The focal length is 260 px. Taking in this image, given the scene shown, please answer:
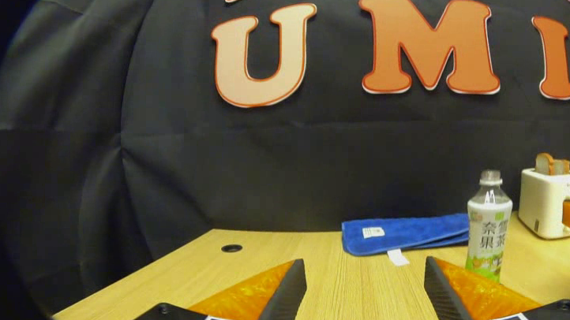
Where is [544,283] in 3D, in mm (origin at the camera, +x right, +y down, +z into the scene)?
(366, 229, 180)

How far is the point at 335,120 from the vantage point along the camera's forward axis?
1.951 feet

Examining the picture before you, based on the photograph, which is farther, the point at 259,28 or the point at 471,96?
the point at 259,28

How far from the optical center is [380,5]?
1.628 ft

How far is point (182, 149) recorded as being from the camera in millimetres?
715

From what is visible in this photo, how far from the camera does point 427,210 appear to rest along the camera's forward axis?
55.4 centimetres

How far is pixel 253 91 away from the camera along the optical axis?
0.65m

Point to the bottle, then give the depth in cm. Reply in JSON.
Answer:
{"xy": [488, 225], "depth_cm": 21.0}

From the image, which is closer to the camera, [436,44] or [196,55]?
[436,44]

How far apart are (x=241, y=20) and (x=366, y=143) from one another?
1.771ft

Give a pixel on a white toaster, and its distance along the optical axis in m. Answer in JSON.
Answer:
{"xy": [552, 203], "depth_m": 0.273}

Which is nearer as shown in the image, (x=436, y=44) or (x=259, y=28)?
(x=436, y=44)

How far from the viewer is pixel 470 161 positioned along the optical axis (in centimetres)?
49.4

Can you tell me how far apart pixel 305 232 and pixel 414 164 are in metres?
0.36

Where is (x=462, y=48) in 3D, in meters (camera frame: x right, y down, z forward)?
(0.401, -0.315, 0.439)

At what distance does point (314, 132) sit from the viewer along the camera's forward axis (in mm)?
616

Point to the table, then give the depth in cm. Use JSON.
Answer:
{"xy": [361, 297], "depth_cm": 33.4}

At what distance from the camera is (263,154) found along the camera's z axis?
66.4cm

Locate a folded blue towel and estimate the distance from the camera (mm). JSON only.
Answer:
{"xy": [405, 234], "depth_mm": 475}

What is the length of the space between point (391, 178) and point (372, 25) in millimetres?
444

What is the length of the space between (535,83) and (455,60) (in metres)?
0.25
